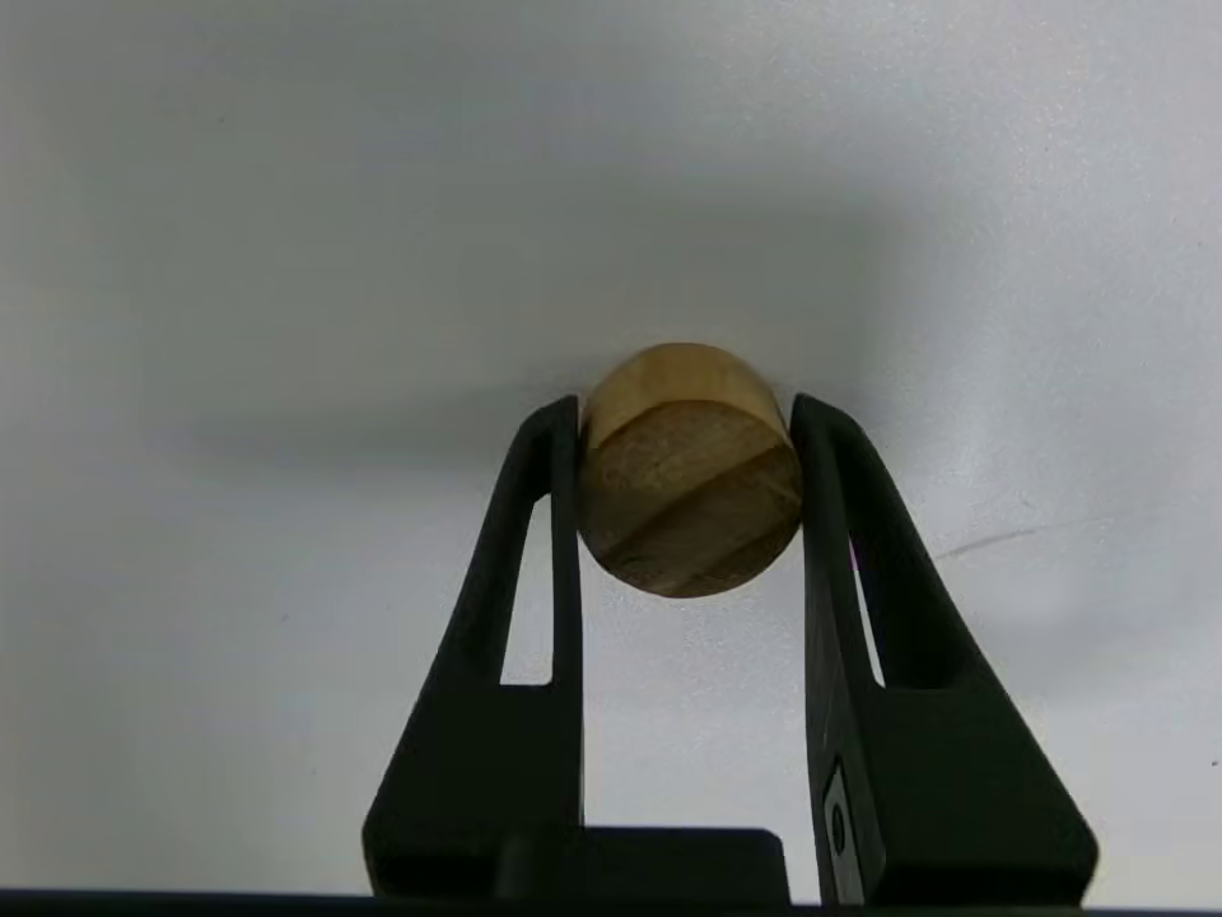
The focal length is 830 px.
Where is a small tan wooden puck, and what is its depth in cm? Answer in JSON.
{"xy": [691, 483], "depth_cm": 10.9}
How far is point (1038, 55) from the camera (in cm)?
10.7
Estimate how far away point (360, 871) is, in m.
0.181
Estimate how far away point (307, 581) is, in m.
0.145
